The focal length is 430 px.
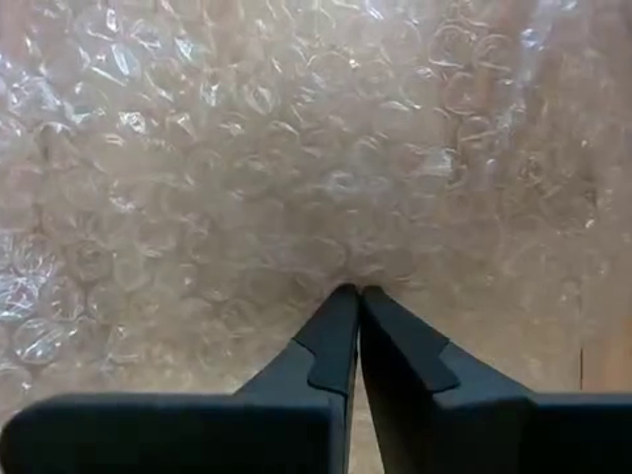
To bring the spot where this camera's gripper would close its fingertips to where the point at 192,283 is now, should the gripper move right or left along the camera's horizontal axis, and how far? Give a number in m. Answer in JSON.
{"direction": "left", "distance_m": 0.044}

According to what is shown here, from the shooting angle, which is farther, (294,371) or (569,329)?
(569,329)

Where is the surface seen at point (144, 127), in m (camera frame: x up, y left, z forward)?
(0.025, 0.040, 0.099)

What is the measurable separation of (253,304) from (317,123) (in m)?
0.047

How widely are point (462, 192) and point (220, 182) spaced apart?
0.195 ft

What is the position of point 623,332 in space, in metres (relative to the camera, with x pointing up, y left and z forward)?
(-0.025, -0.082, 0.110)

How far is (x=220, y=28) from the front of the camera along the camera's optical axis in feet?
0.327

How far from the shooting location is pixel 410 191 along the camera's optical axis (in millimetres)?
105

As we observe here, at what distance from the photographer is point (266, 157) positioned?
102 millimetres

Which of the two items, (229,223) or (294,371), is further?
(229,223)

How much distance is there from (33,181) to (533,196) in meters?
0.119

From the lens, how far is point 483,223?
0.106 meters

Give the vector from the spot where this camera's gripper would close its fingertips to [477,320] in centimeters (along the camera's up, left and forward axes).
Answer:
(-0.3, -2.8, 0.0)

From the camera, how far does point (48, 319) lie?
0.335 ft

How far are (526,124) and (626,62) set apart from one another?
0.095 ft

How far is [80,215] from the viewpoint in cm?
10.0

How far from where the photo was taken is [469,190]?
105 mm

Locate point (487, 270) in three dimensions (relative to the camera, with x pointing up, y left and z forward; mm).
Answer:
(-9, -44, 107)

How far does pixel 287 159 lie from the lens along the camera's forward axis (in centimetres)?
10.3

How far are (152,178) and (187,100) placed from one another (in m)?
0.020

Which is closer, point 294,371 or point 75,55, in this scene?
point 294,371

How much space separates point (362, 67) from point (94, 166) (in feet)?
0.219

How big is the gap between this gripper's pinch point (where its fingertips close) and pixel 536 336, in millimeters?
44

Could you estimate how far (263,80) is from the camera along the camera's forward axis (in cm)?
10.1
